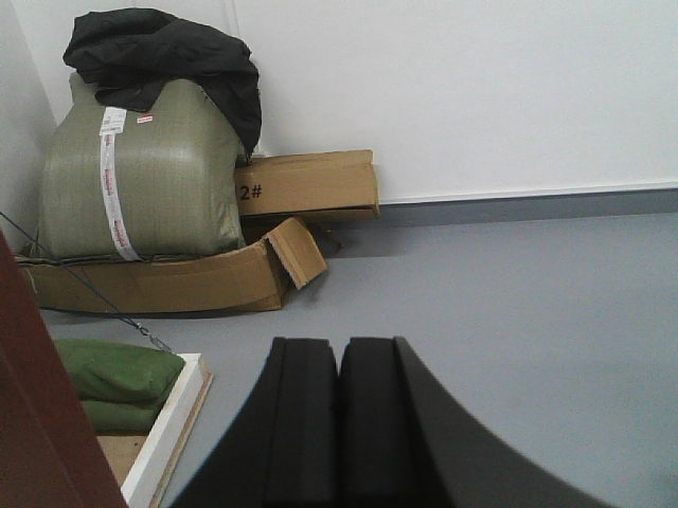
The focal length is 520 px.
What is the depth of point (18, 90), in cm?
192.7
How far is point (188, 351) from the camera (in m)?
1.605
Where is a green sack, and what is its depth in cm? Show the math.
Location: (107, 370)
Opposite edges: (114, 401), (121, 344)
Apparent size = √((121 - 114)² + (401 - 344)²) = 57 px
Physical size ≈ 14.5 cm
Distance = focal length · physical size / apparent size = 520 · 14.5 / 57 = 132.3 cm
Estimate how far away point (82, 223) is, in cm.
157.6
